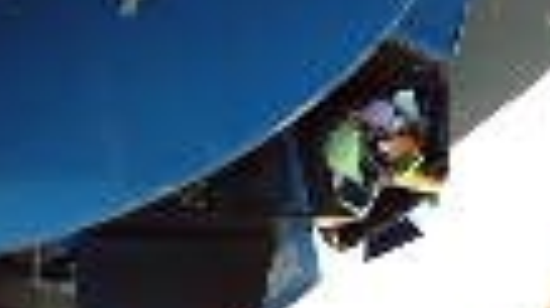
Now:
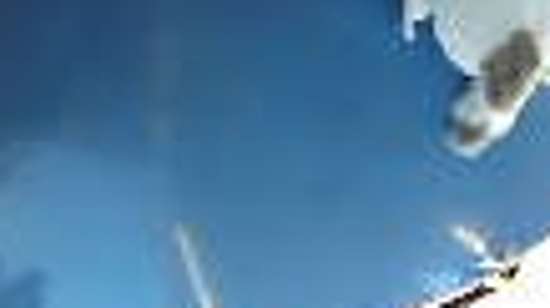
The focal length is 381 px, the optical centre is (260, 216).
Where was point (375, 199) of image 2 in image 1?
[74, 94]
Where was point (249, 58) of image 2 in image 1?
out of view
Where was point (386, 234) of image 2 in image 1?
[99, 118]
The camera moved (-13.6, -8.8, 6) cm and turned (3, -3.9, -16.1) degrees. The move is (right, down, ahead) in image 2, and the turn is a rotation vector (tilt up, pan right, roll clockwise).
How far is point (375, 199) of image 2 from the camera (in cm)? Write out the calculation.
In image 1: (74, 94)
Lens distortion: too large to triangulate
Depth by eye ≈ 18.0 cm
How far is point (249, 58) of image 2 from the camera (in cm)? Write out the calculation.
In image 1: out of view, so can't triangulate
Depth by eye ≈ 13.2 cm
